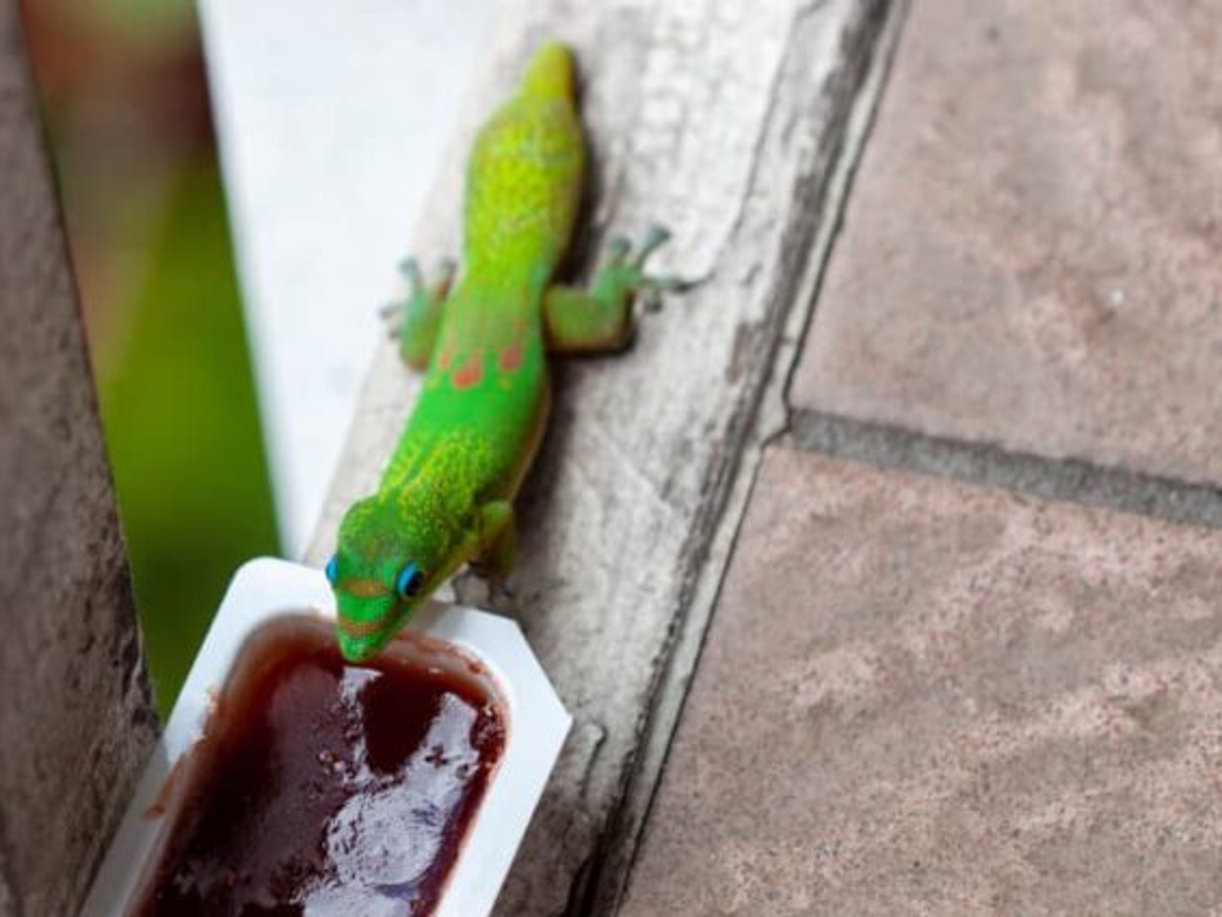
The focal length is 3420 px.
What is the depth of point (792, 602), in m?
0.325
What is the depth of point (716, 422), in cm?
33.8
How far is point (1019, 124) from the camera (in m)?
0.361
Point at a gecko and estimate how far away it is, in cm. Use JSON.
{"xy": [485, 364], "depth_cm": 34.4}
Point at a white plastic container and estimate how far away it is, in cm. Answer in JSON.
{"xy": [453, 909], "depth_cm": 29.5}
